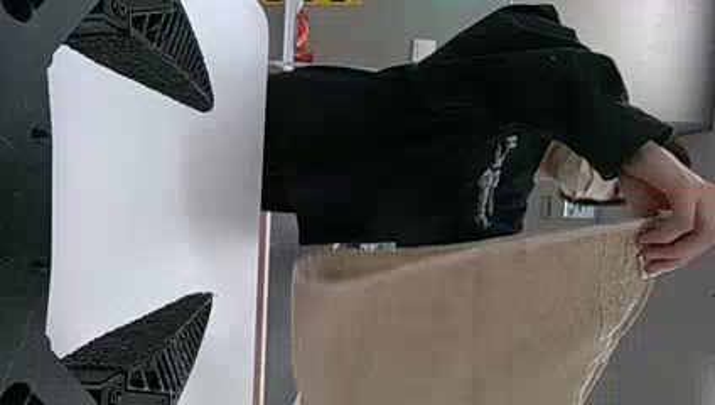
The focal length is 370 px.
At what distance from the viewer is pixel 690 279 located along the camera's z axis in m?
2.008

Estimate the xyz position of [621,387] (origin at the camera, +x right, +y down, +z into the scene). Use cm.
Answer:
(184.2, 130.1, 252.3)

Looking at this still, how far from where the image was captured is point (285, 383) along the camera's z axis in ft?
13.027

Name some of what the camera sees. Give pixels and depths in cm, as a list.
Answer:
- person (380,159): 64.0 cm

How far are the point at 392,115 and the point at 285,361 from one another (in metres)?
3.873

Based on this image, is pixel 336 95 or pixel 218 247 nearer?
pixel 218 247

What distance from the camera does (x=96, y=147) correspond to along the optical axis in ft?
0.924

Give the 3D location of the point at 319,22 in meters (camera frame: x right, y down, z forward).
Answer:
(-0.221, -1.036, 2.113)

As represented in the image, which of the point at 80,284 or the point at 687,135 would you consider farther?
the point at 687,135

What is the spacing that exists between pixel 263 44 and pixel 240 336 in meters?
0.478

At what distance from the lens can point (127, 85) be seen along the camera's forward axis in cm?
31.0

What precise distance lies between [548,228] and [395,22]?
2.869 meters

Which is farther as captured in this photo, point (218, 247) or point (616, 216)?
point (616, 216)

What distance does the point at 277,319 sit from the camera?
3.561 m

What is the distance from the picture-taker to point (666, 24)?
6.289ft

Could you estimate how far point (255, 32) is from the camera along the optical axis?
56.9 cm

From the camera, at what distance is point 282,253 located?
3.647 meters

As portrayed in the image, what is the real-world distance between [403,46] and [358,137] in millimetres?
1647
